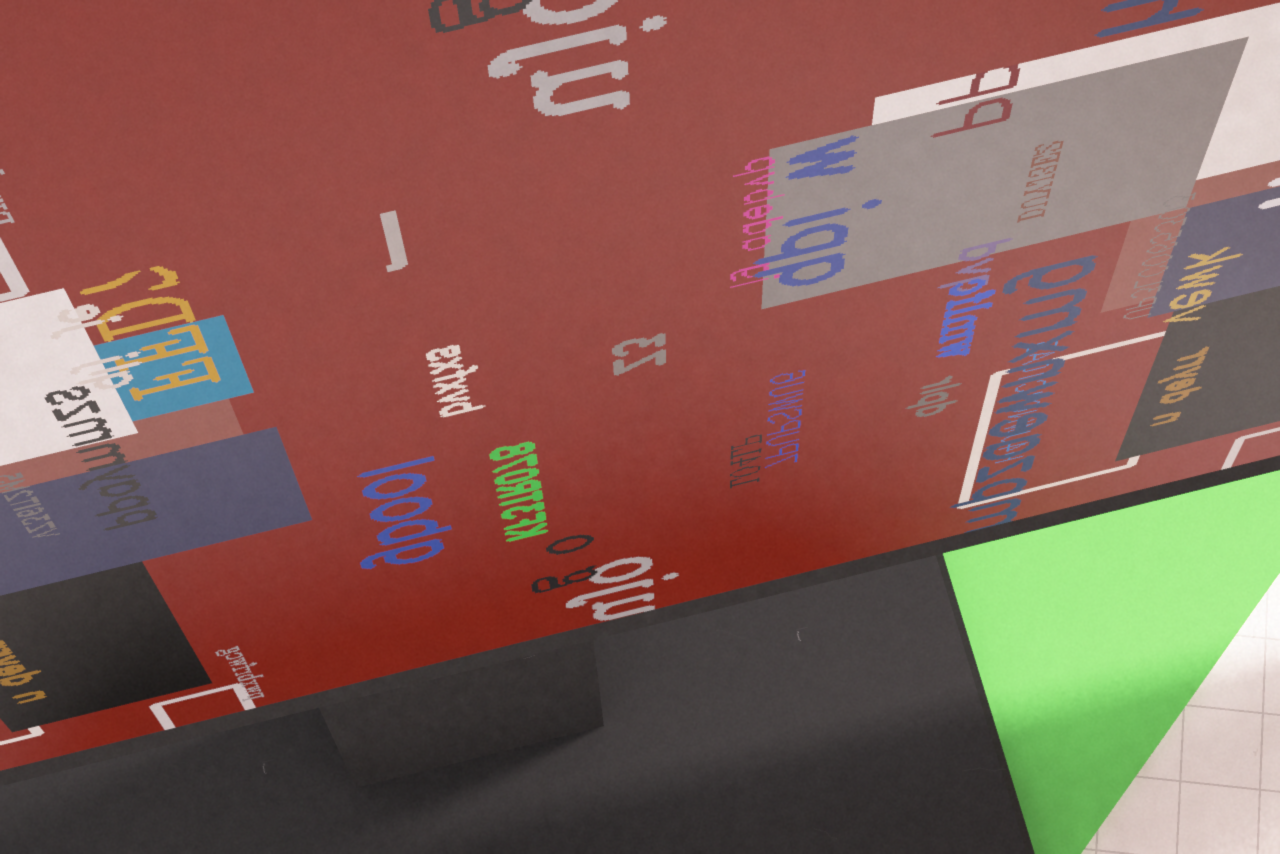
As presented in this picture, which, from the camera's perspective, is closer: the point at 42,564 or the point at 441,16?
the point at 441,16

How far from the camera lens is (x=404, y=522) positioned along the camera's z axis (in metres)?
0.442

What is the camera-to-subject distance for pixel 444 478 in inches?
16.87

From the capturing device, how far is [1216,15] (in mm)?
349

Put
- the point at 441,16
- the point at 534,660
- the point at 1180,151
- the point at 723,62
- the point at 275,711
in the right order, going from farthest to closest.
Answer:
the point at 534,660 → the point at 275,711 → the point at 1180,151 → the point at 723,62 → the point at 441,16

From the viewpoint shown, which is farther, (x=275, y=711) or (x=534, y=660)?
(x=534, y=660)

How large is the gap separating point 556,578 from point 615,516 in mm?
27

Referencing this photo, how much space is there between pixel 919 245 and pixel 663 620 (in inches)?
5.91

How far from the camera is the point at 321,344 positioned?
0.373 metres

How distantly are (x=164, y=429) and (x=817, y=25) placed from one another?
0.113m

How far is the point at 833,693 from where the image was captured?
2.033ft

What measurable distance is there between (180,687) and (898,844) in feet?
0.605

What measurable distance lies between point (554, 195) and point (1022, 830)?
0.979 feet

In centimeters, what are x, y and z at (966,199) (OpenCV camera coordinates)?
(4.4, -3.0, 38.1)

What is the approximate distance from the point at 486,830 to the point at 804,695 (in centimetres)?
7.5

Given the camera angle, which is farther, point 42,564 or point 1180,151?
point 42,564

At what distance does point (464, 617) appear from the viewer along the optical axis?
49.2 centimetres

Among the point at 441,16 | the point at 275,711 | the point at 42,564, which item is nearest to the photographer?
the point at 441,16

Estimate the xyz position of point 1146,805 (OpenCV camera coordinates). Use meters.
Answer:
(0.110, 0.082, 0.621)

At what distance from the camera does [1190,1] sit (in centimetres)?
34.3

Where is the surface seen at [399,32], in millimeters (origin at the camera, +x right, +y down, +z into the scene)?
(-26, -42, 304)

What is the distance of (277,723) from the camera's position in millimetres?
620

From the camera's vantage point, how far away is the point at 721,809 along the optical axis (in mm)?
611
